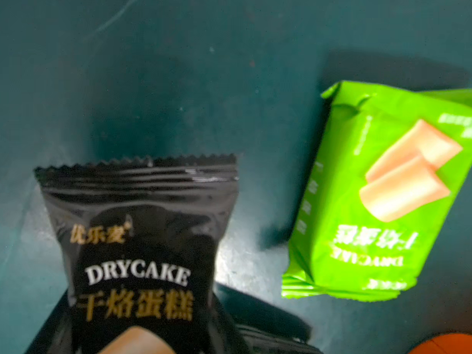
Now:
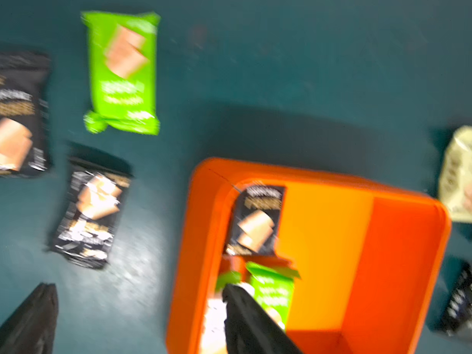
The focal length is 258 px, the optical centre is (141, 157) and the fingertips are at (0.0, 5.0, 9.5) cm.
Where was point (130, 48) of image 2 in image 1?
[422, 168]
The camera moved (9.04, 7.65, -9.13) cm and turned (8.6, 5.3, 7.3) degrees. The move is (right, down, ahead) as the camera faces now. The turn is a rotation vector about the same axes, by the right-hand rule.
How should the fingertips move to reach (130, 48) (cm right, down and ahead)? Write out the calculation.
Match in image 1: (422, 168)
Lens distortion: small
With the camera's turn undone = (422, 168) rotated by (-8.6, -5.3, -7.3) degrees = (378, 173)
Parallax in x = 378 - 130 = 248 px
Pixels from centre = 378 - 141 = 237 px
Depth = (focal length * move right - pixels from centre * move ahead) / parallax = (258 * 9.04 - 237 * (-9.13)) / 248 = (2332.32 - (-2163.81)) / 248 = 4496.13 / 248 = 18.1 cm
Right of the camera ~ -0.8 cm
Down from the camera ~ -7.1 cm
From the fingertips = (right, down, depth) - fingertips = (-0.8, -7.1, 18.1) - (0.0, 5.0, 9.5) = (-0.8, -12.1, 8.6) cm
Between the fingers? no
